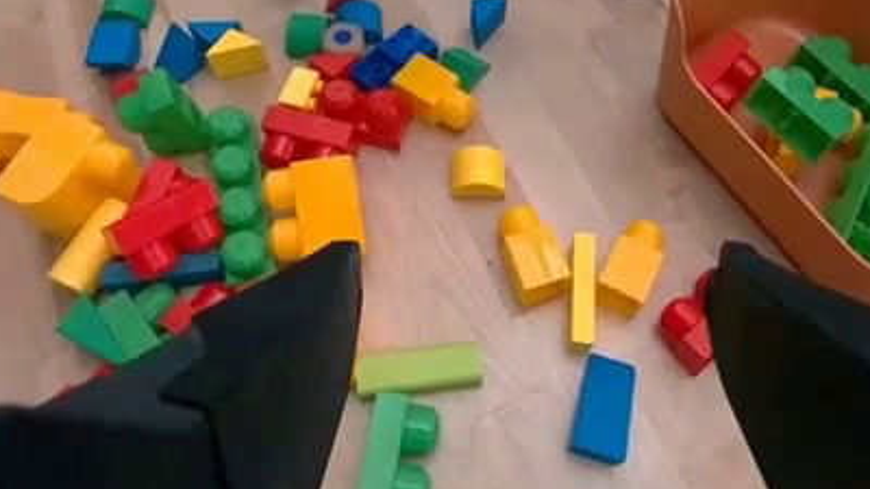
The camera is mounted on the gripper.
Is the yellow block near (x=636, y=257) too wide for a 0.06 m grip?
nope

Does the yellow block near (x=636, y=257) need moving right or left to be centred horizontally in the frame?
left

